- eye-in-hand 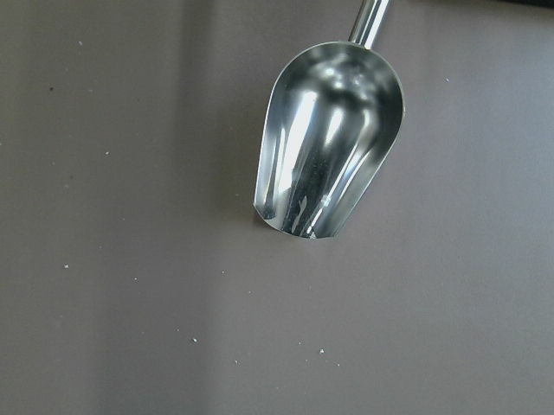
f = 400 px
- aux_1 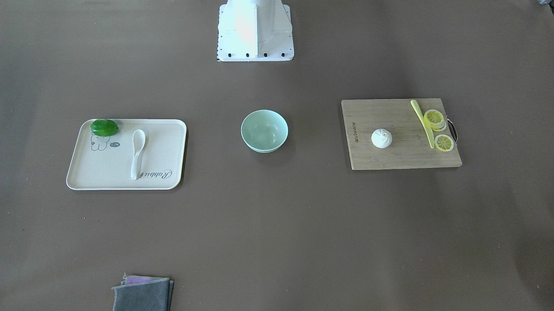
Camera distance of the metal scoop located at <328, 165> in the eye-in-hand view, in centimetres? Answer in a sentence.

The range from the camera to the metal scoop located at <328, 165> in the eye-in-hand view is 30.9 cm.

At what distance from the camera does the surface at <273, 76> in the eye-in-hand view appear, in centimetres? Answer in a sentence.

From where the picture was taken, the surface at <273, 76> in the eye-in-hand view is about 33.0 cm away.

